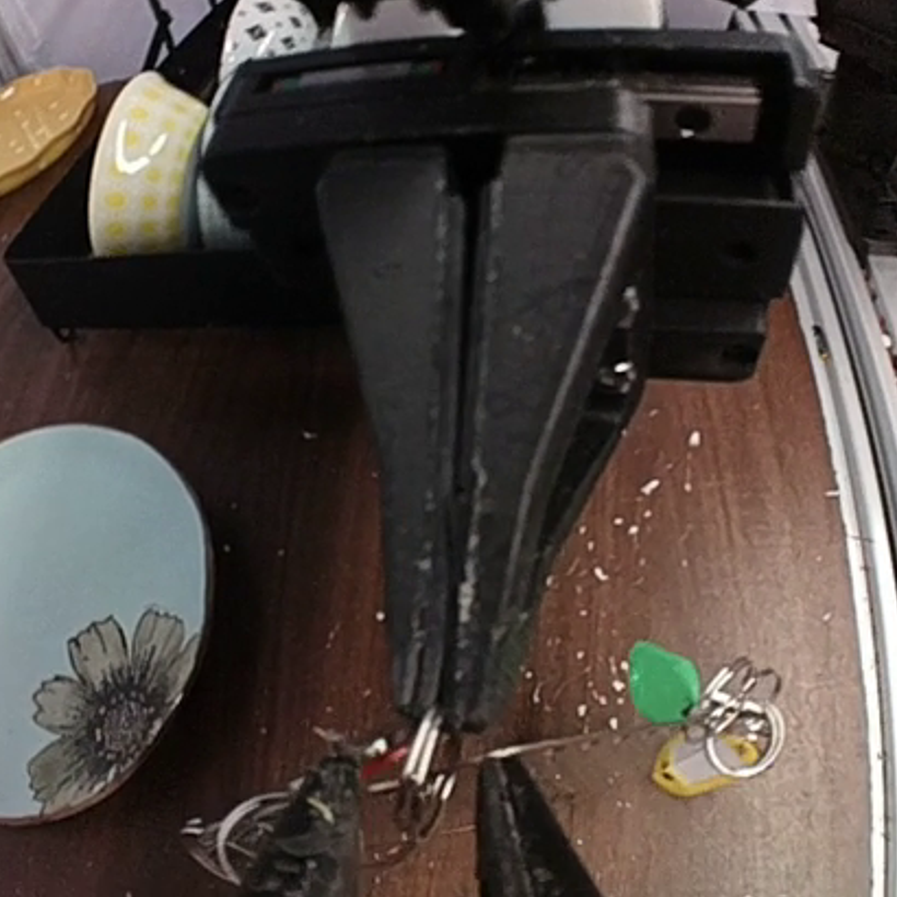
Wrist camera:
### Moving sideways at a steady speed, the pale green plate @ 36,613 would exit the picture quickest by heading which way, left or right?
Left

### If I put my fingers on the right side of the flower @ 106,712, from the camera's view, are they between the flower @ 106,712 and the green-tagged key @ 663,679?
Yes

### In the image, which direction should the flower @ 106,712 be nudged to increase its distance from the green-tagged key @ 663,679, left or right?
Left

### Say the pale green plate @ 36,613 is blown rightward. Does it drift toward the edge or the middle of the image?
The middle

